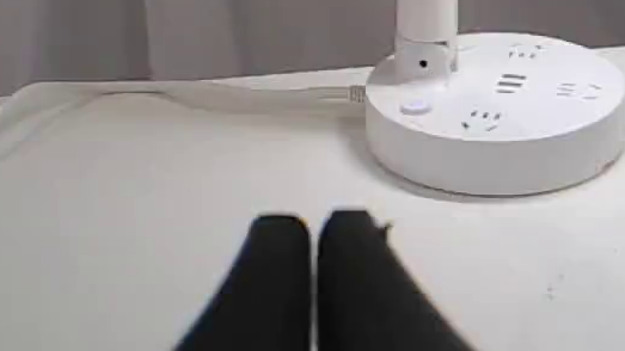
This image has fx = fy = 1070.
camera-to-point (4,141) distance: 0.667 m
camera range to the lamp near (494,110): 0.582 m
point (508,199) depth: 0.564 m
